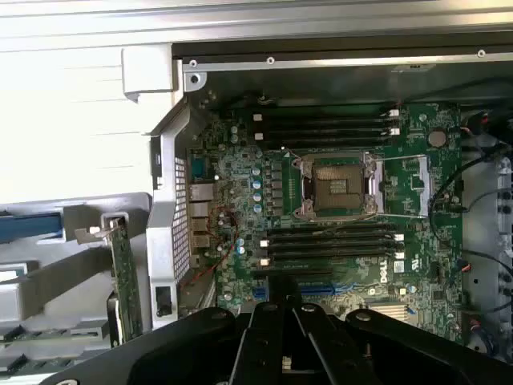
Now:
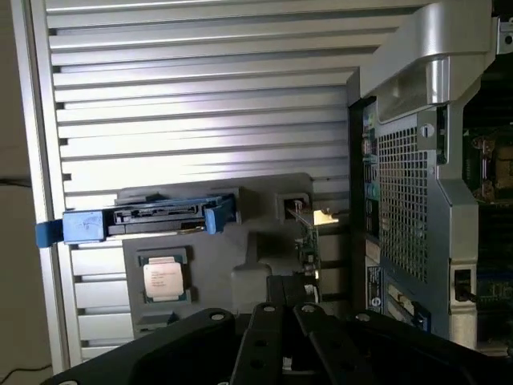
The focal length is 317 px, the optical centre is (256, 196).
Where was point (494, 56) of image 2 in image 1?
[182, 93]
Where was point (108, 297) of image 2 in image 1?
out of view
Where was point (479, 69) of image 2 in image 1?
[169, 105]
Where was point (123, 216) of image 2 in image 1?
out of view
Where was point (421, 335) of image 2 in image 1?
on the gripper
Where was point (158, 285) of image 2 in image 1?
out of view
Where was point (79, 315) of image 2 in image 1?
out of view
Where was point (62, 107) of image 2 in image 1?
out of view
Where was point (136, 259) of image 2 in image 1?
out of view
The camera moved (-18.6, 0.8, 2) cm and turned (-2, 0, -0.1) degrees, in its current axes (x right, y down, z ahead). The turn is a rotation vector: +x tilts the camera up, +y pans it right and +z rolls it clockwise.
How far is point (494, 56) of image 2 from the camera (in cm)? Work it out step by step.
Match in image 1: (182, 93)
Lens distortion: small
Without the rotation = (182, 93) rotated by (2, 0, 0.1) degrees = (181, 80)
Shift in x = 181 - 494 = -313 px
Pixels from centre = 181 - 256 = -75 px
Depth = (focal length * move right - pixels from centre * move ahead) / shift = (317 * (-18.6) - (-75) * 2) / (-313) = (-5896.2 - (-150)) / (-313) = -5746.2 / (-313) = 18.4 cm
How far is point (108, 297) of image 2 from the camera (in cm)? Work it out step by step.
Match in image 1: out of view, so can't triangulate
Depth ~ 36.0 cm
